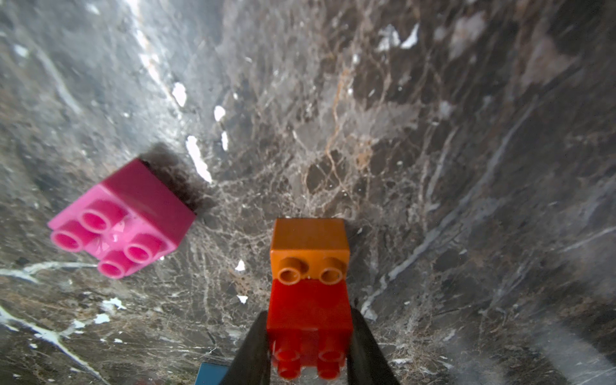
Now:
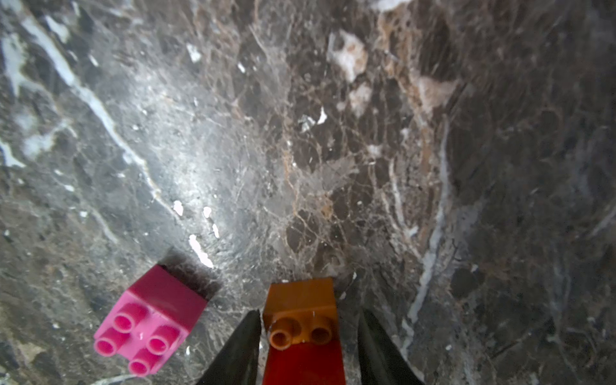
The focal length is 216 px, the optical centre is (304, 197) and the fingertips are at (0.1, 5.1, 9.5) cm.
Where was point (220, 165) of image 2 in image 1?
[254, 54]
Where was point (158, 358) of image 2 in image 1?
[135, 264]
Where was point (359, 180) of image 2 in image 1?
[412, 138]
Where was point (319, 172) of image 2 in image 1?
[373, 112]
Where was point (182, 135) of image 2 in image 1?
out of view
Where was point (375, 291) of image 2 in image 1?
[371, 249]
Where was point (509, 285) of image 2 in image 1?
[480, 271]
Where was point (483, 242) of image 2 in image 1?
[484, 233]
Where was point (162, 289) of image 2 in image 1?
[146, 192]
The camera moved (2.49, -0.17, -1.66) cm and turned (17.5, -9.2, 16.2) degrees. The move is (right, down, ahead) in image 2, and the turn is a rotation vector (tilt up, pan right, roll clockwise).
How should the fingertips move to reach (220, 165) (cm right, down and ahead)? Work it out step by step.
Match in image 1: (254, 54)
Lens distortion: small
With the camera's turn undone = (254, 54) rotated by (-17.5, 9.2, -16.2) degrees = (270, 149)
Disparity in x = 270 − 220 = 50 px
Pixels from centre = 270 − 304 = -34 px
Depth = (focal length × move right − pixels from centre × move ahead) ÷ disparity = (216 × 2.49 − (-34) × (-1.66)) ÷ 50 = (537.84 − 56.44) ÷ 50 = 481.4 ÷ 50 = 9.6 cm
Right of the camera = (x − centre x) × depth ÷ focal length = (220 − 304) × 9.6 ÷ 216 = -3.7 cm
Down from the camera = (y − centre y) × depth ÷ focal length = (165 − 197) × 9.6 ÷ 216 = -1.4 cm
From the fingertips = (right, down, depth) − fingertips = (-3.7, -1.4, 9.6) − (0.1, 5.1, 9.5) = (-3.8, -6.5, 0.1) cm
Between the fingers? no
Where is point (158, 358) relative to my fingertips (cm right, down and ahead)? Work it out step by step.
Match in image 1: (135, 264)
Lens distortion: small
With the camera's turn undone = (135, 264) rotated by (-17.5, 9.2, -16.2) degrees = (196, 380)
Disparity in x = 196 − 158 = 38 px
Pixels from centre = 196 − 304 = -108 px
Depth = (focal length × move right − pixels from centre × move ahead) ÷ disparity = (216 × 2.49 − (-108) × (-1.66)) ÷ 38 = (537.84 − 179.28) ÷ 38 = 358.56 ÷ 38 = 9.4 cm
Right of the camera ≈ -6.5 cm
Down from the camera ≈ 6.6 cm
From the fingertips = (right, down, depth) − fingertips = (-6.5, 6.6, 9.4) − (0.1, 5.1, 9.5) = (-6.6, 1.5, -0.1) cm
Between the fingers? no
